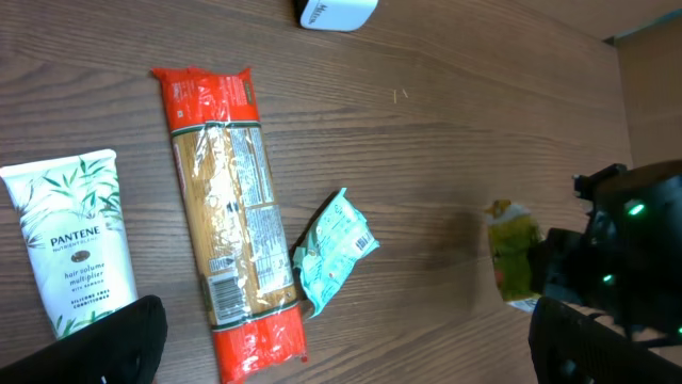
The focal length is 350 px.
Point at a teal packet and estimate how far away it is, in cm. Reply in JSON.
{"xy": [339, 241], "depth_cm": 37.5}
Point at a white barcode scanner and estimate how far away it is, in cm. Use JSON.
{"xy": [327, 15], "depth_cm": 39.9}
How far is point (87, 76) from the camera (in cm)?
30.3
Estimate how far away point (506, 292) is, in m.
0.38
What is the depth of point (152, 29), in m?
0.33
